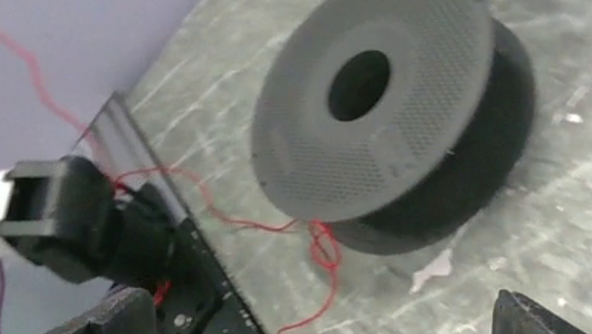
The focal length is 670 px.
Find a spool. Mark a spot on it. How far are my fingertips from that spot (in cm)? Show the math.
Where the fingertips would meet: at (322, 301), depth: about 14.9 cm
Spool: at (392, 121), depth: about 41.8 cm
Ahead = object depth - fingertip depth = 41.8 - 14.9 = 26.9 cm
Right of the fingertips: about 3.3 cm
Down from the fingertips: about -7.9 cm
Distance = sqrt(ahead^2 + right^2 + down^2) = sqrt(26.9^2 + 3.3^2 + (-7.9)^2) = 28.2 cm
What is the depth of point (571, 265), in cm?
38.1
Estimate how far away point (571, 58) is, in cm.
43.2
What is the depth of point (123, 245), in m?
0.556
